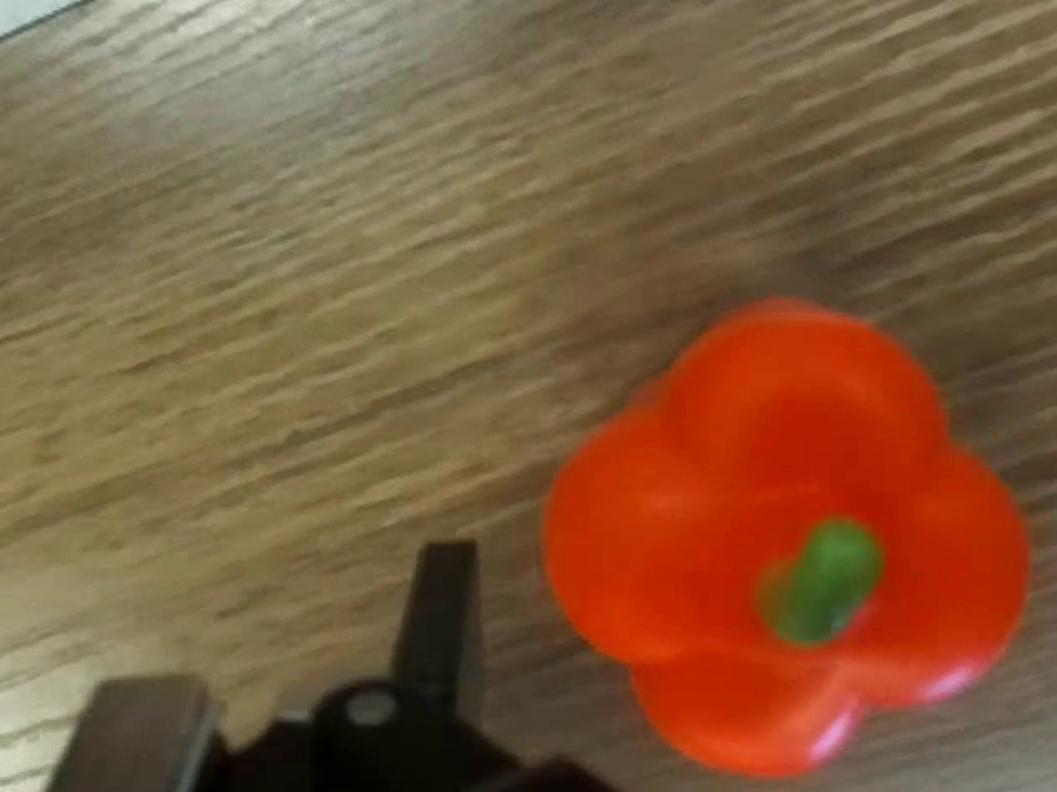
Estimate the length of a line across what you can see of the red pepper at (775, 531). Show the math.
Actual span ~ 4.9 cm
Edge pixels: (656, 382), (915, 705)
Apparent span = sqrt((915 - 656)**2 + (705 - 382)**2) = 414 px
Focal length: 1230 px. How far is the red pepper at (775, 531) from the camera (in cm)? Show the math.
Distance = focal length * actual span / apparent span = 1230 * 4.9 / 414 = 14.6 cm
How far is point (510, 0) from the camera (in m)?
0.158
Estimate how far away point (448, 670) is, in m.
0.126
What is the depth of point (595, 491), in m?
0.143
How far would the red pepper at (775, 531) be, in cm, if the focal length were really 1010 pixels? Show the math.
Distance = focal length * actual span / apparent span = 1010 * 4.9 / 414 = 12.0 cm
